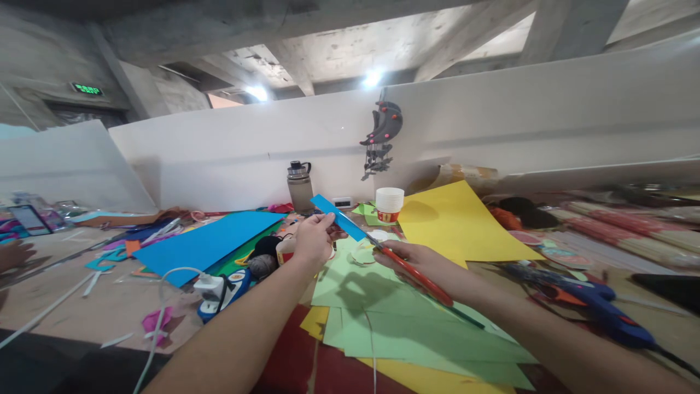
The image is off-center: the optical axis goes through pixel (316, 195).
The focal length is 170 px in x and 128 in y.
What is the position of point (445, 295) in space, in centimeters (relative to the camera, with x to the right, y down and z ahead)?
(14.5, 14.9, 19.4)

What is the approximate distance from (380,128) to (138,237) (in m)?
0.858

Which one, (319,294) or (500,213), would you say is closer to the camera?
(319,294)

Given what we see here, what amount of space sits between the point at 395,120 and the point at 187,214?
2.768ft

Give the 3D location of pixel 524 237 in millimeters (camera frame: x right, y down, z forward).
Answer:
(460, 122, 381)

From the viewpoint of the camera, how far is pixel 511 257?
0.332 metres

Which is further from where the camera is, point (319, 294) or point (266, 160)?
point (266, 160)

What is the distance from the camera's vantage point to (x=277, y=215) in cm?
62.3

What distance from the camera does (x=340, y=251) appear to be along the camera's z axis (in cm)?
40.4

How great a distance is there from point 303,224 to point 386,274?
201 millimetres

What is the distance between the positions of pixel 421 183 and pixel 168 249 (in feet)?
2.709

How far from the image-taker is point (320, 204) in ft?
1.135

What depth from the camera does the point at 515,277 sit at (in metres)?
0.296

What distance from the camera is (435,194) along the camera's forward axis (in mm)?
493

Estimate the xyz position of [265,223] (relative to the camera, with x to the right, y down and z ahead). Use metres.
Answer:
(-0.164, 0.122, 0.564)

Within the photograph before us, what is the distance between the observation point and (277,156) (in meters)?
0.631

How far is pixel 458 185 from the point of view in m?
0.471

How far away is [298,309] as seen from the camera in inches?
10.88

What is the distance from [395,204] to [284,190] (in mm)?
395

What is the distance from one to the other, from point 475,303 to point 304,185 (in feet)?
1.696
